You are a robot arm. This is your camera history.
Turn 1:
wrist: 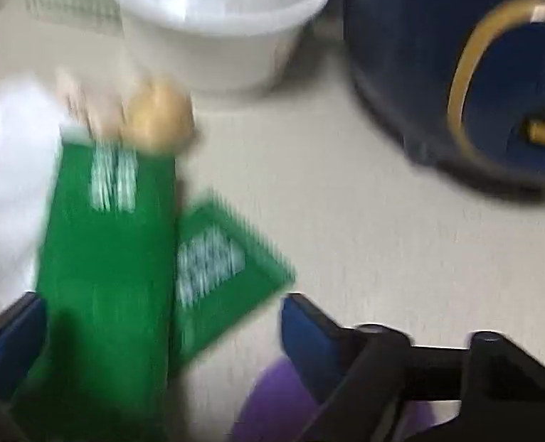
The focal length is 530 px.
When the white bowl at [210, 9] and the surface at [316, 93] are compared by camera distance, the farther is the surface at [316, 93].
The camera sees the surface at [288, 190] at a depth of 296 mm.
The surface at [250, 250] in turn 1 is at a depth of 245 mm.
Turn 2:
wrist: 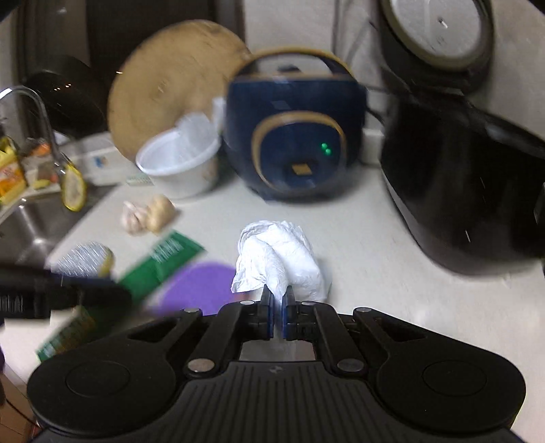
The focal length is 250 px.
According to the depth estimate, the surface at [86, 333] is 185 mm from the camera.
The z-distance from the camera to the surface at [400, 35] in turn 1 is 288 mm.
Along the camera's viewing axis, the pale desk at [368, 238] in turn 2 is 306 mm out.
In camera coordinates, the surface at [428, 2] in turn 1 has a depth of 263 mm.
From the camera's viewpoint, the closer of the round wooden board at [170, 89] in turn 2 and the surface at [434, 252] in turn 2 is the surface at [434, 252] in turn 2.
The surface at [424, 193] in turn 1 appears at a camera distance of 317 mm.
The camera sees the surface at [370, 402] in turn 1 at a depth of 75 mm.
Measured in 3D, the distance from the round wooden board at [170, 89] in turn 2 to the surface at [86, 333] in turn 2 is 477 mm.
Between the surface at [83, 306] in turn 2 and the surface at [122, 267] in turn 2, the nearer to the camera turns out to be the surface at [83, 306] in turn 2.
